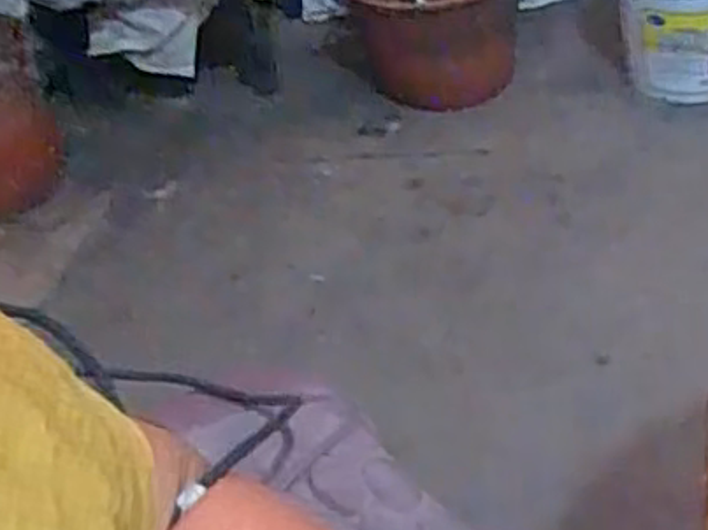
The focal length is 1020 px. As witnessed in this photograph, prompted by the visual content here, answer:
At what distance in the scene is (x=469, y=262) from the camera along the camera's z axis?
1560 millimetres

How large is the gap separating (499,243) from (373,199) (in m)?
0.249

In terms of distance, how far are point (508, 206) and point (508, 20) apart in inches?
13.62

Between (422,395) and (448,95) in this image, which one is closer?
(422,395)

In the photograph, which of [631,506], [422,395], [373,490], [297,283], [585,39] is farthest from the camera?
[585,39]

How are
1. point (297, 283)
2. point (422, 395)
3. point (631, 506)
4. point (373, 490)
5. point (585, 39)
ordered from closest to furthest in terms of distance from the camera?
1. point (373, 490)
2. point (631, 506)
3. point (422, 395)
4. point (297, 283)
5. point (585, 39)

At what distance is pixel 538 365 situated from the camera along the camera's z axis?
52.58 inches

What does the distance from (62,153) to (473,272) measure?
805 millimetres

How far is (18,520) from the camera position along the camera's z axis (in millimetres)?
292

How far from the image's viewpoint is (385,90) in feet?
6.201

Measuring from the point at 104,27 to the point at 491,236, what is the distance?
754mm

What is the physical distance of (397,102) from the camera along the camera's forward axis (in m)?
1.858

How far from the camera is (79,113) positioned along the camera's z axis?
6.165 ft

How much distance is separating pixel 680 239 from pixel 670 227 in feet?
0.100

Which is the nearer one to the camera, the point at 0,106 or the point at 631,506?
the point at 631,506

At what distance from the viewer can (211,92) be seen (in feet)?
6.092

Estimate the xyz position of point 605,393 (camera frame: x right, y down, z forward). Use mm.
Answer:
(318, 164, 1260)

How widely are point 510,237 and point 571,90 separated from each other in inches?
13.52

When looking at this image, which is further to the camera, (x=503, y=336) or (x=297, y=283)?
(x=297, y=283)

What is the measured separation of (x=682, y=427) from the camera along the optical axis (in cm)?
117.7

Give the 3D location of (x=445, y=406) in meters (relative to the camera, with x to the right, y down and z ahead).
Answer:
(0.123, 0.186, 1.349)

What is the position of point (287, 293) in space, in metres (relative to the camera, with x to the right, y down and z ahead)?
(-0.100, 0.045, 1.661)

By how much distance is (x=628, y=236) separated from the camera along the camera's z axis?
5.009 ft
